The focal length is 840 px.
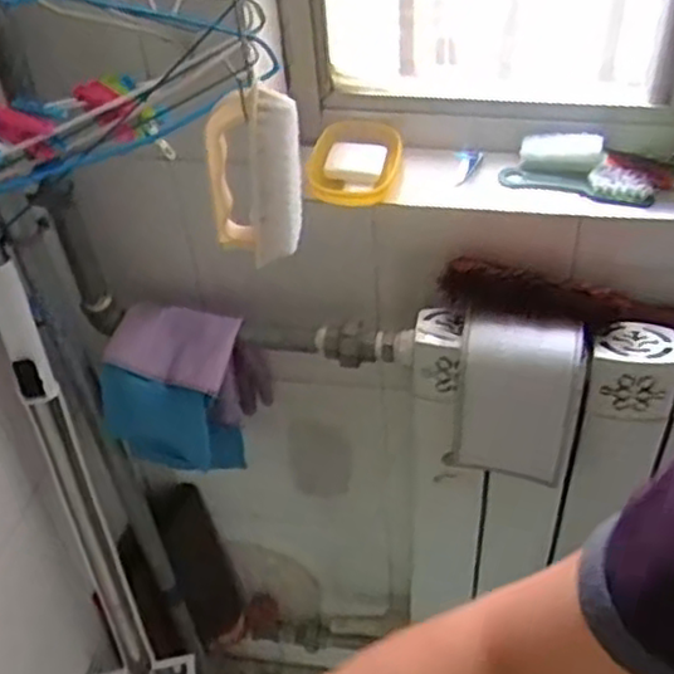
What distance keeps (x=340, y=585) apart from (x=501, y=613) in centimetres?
101.8

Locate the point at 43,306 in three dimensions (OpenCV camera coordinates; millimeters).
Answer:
(-275, -29, 806)

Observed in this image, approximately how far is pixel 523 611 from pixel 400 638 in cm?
5.9

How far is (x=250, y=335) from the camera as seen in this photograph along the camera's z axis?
878 millimetres

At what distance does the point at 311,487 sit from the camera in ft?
3.892

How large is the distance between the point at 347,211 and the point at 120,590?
0.522 m

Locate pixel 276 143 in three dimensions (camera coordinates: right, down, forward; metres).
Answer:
(-0.040, -0.128, 0.559)

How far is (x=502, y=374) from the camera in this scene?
2.621ft

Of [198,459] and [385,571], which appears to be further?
[385,571]

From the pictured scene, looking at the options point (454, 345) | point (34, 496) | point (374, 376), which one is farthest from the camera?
point (374, 376)

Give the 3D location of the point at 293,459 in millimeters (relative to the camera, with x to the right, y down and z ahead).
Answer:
(-57, 163, 1111)

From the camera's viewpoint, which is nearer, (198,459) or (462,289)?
(462,289)

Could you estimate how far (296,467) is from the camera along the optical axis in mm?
1131

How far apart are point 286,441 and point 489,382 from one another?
0.360 meters

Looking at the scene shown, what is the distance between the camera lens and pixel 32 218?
0.739 metres

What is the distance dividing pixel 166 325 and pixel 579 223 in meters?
0.431

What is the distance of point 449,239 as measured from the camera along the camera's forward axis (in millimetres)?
837

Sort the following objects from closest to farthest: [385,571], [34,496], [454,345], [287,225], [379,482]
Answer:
1. [287,225]
2. [454,345]
3. [34,496]
4. [379,482]
5. [385,571]

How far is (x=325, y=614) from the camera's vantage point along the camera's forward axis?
1393 millimetres

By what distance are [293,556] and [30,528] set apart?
49.2 centimetres

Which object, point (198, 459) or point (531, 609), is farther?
point (198, 459)

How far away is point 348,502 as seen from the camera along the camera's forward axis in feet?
4.023

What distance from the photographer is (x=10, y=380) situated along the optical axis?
81.8 cm
